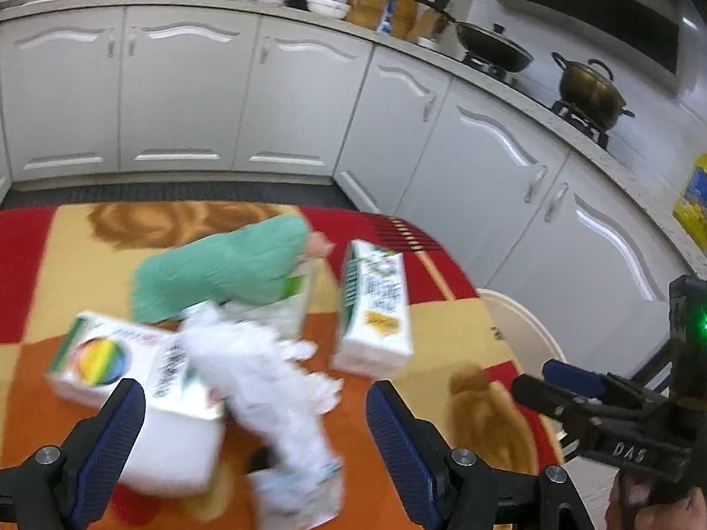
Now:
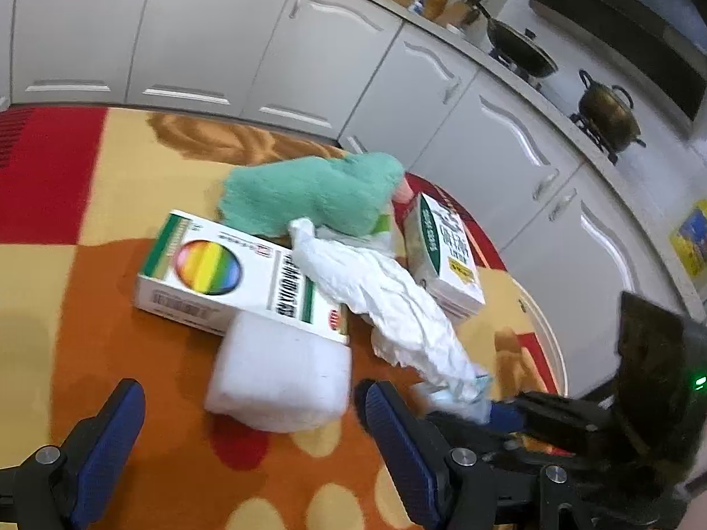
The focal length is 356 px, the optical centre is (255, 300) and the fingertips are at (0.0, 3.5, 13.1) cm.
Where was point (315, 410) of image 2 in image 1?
[185, 481]
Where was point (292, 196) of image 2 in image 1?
[186, 281]
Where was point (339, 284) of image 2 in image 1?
[210, 368]
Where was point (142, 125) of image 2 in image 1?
[82, 222]
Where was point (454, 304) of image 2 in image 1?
[370, 360]
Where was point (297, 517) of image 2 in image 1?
out of view
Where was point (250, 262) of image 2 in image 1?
[137, 352]
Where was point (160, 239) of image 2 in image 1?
[67, 339]
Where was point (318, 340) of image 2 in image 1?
[187, 420]
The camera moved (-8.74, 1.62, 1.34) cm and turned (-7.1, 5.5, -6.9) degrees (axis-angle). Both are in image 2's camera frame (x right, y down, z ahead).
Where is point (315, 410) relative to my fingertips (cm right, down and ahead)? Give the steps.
In image 1: (185, 481)
Lens distortion: too large to triangulate
Estimated depth ≈ 14.2 cm
Right of the camera ≈ 2.5 cm
Down from the camera ≈ 4.6 cm
Offset = (right, down, depth) - fingertips = (2.5, 4.6, 14.2) - (0.0, 3.5, 13.1) = (2.5, 1.1, 1.1) cm
Would the fingertips close on that exact spot? maybe
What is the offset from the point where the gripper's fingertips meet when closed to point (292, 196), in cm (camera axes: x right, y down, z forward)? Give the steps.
In image 1: (186, 281)
Lens distortion: small
Without the rotation = (186, 281) rotated by (7.1, -5.5, 6.9) degrees = (154, 225)
Parallax in x = 154 - 292 = -138 px
Pixels from centre = 154 - 255 = -101 px
Depth = (focal length × move right - pixels from centre × move ahead) / parallax = (356 × (-8.74) - (-101) × 1.34) / (-138) = (-3111.44 - (-135.34)) / (-138) = -2976.1 / (-138) = 21.6 cm
Right of the camera ≈ 2.3 cm
Down from the camera ≈ -6.5 cm
Offset = (right, down, depth) - fingertips = (2.3, -6.5, 21.6) - (0.0, 3.5, 13.1) = (2.3, -10.0, 8.5) cm
Would the fingertips close on that exact spot? no
